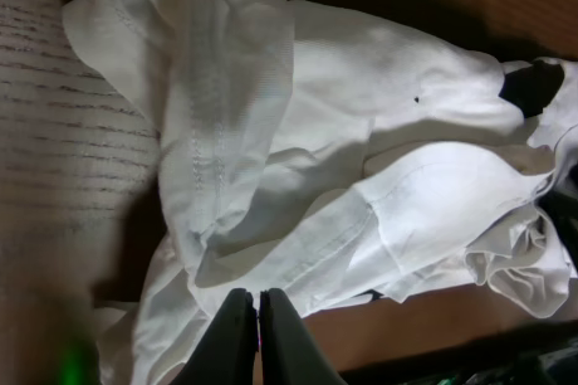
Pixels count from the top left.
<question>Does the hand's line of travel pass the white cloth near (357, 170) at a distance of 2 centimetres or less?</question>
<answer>no</answer>
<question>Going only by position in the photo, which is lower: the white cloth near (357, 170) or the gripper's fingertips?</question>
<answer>the gripper's fingertips</answer>
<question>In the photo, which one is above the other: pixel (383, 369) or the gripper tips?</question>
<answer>the gripper tips</answer>
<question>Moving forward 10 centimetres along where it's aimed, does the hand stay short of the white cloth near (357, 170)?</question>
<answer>no</answer>
